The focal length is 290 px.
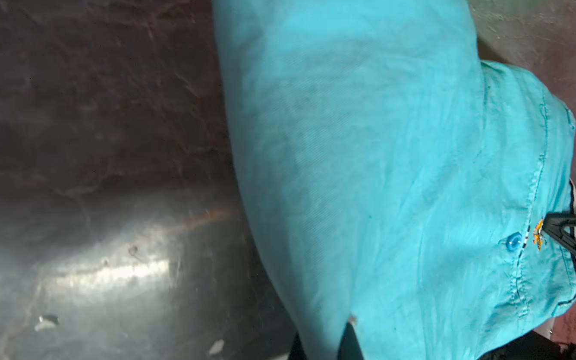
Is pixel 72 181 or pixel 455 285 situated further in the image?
pixel 455 285

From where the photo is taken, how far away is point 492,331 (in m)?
0.244

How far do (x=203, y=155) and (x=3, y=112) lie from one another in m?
0.068

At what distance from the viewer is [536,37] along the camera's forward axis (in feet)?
0.969

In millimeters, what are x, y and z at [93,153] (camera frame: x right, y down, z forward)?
(-78, -10, 129)

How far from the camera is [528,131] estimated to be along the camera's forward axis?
0.212 m

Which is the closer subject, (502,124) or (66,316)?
(66,316)

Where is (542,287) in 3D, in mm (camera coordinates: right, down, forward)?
(256, 101, 262)

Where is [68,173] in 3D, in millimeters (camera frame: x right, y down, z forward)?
(-85, -3, 127)

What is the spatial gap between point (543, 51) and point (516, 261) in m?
0.248

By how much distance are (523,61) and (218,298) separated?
1.226 ft

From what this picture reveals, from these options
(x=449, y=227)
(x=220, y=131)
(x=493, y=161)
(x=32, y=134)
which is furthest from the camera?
(x=493, y=161)

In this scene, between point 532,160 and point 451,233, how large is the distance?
0.394 feet

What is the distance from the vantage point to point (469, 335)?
22.4 centimetres

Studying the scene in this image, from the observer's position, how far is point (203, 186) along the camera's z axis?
0.153m

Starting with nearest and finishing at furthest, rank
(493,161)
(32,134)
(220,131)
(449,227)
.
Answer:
(32,134) < (220,131) < (449,227) < (493,161)

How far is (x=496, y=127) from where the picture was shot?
0.195 meters

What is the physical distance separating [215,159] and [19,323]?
0.096 meters

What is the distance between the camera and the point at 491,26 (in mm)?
244

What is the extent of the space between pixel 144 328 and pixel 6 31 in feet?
0.414

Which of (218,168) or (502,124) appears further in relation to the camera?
(502,124)

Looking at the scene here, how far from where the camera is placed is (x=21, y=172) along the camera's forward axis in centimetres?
12.0

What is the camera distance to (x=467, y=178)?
7.08 inches
